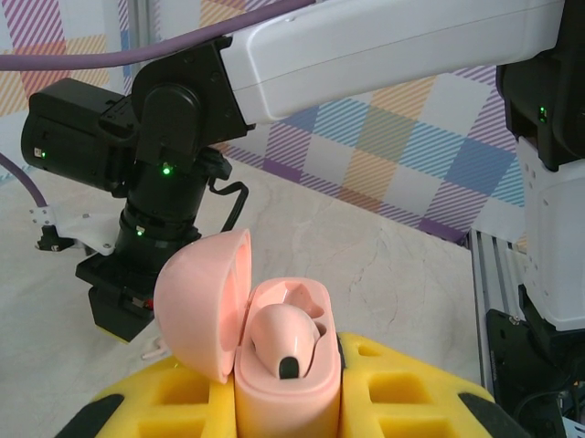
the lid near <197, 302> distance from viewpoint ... 61 millimetres.
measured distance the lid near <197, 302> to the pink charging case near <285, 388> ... 21 millimetres.
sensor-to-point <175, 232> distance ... 286 millimetres.
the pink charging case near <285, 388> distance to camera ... 60 millimetres.
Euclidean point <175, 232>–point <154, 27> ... 597 millimetres.
